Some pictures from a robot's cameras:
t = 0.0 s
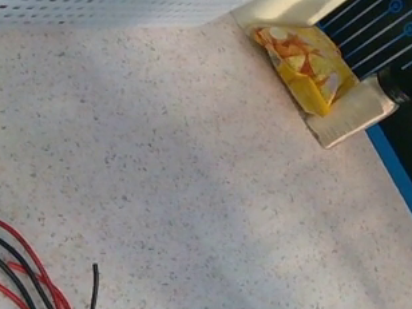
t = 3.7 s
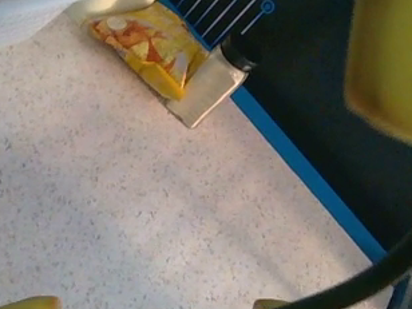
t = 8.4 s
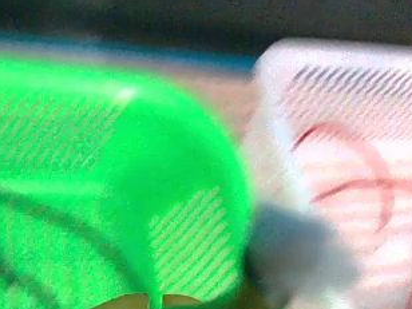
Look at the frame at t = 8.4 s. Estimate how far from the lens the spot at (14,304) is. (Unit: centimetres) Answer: 30 cm
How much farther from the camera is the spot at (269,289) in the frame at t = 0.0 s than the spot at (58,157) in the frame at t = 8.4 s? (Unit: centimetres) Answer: 11 cm
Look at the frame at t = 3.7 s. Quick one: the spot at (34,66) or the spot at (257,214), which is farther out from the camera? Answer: The spot at (257,214)
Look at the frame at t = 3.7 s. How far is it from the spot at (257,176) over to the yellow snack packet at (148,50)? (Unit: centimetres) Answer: 19 cm
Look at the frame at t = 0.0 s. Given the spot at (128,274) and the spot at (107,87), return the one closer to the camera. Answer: The spot at (128,274)
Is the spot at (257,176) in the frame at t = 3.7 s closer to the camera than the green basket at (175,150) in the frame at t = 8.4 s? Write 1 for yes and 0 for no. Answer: 0
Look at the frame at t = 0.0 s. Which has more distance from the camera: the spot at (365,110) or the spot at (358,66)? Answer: The spot at (358,66)
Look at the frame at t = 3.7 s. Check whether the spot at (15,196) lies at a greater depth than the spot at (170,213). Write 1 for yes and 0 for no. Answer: 0
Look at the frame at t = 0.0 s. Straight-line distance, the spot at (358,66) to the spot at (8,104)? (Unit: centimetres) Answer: 52 cm
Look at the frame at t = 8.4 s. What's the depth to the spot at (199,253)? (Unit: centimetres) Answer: 32 cm
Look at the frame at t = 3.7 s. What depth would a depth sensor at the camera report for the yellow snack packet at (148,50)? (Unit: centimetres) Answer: 53 cm
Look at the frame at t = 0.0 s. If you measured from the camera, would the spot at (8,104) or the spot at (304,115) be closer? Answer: The spot at (8,104)
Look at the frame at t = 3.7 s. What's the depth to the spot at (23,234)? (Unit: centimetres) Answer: 37 cm
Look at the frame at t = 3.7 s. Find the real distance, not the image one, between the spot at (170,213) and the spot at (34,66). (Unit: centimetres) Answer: 19 cm
